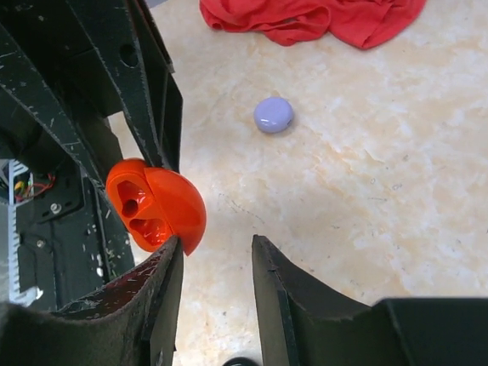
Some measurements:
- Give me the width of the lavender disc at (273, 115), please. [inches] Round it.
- 2 in
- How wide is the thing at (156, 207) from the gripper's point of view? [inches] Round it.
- 2 in
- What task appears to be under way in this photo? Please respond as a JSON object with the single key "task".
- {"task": "manipulating a rounded orange-red object above a table"}
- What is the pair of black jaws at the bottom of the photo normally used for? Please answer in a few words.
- Grasping and moving objects
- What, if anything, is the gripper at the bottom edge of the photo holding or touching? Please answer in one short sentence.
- Its open jaws hold nothing between them, though the left tip appears to be at or touching the rounded orange-red object.
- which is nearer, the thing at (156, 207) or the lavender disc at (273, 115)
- the thing at (156, 207)
